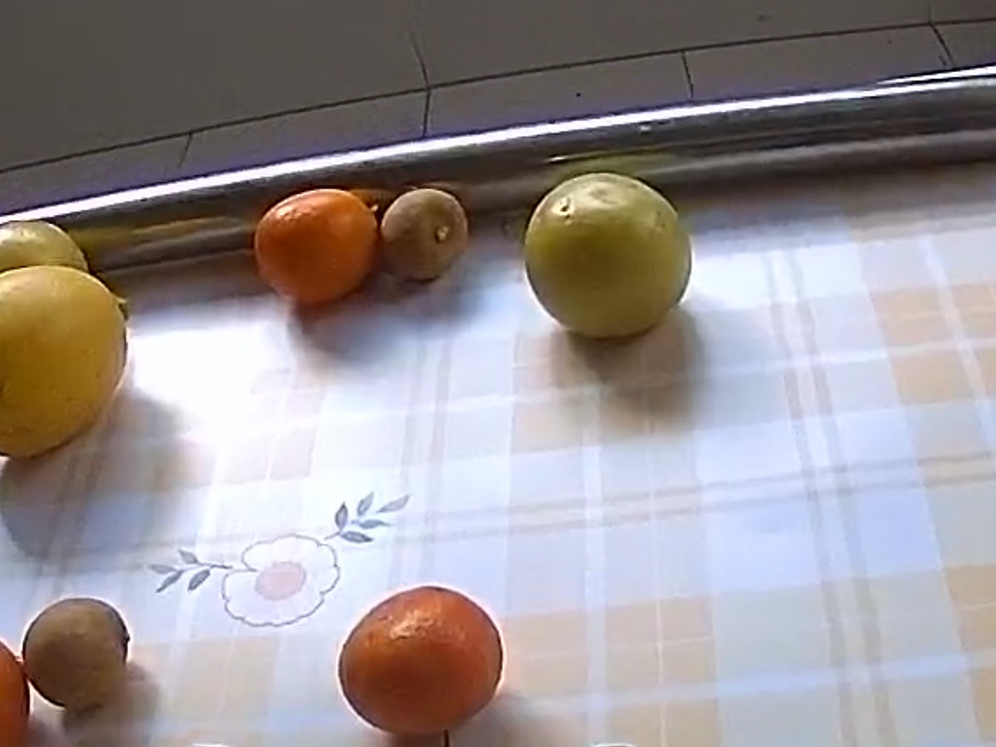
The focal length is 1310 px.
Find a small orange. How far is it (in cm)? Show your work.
Position in the image: (417, 662)
Edge pixels: (340, 661), (501, 661)
Size in pixels = 501 − 340 = 161 px
Physical size ≈ 3.5 cm
Distance = focal length × physical size / size in pixels = 1310 × 3.5 / 161 = 28.5 cm
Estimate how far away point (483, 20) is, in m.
1.430
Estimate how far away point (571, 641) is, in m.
0.302
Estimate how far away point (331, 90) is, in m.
1.512
